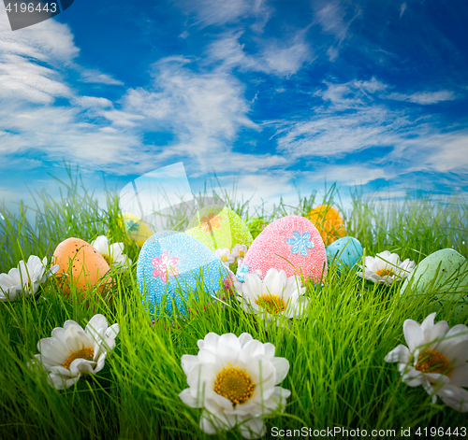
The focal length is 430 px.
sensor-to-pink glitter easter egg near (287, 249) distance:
23.3 centimeters.
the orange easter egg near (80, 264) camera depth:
23.3 centimeters.
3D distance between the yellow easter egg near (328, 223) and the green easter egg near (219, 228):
9.7 centimeters.
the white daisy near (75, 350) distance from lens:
17.1 centimeters.
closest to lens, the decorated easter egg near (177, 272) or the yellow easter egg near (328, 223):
The decorated easter egg.
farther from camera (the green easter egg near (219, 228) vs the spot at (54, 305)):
The green easter egg near (219, 228).
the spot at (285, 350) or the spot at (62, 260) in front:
The spot at (285, 350).
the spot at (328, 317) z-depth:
18.1 centimeters.
